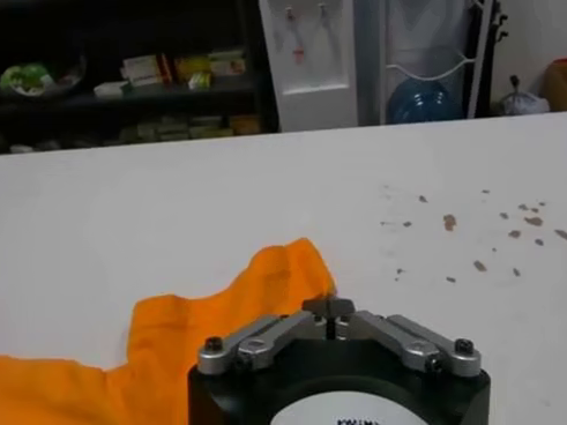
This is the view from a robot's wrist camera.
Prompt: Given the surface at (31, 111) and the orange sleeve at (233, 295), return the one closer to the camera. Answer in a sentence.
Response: Looking at the surface at (31, 111) and the orange sleeve at (233, 295), what sits nearer the lens is the orange sleeve at (233, 295).

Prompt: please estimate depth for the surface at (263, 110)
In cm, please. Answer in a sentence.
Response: The depth of the surface at (263, 110) is 151.7 centimeters.

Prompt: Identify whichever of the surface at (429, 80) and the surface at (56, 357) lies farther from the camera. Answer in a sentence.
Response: Between the surface at (429, 80) and the surface at (56, 357), the object deeper in the scene is the surface at (429, 80).

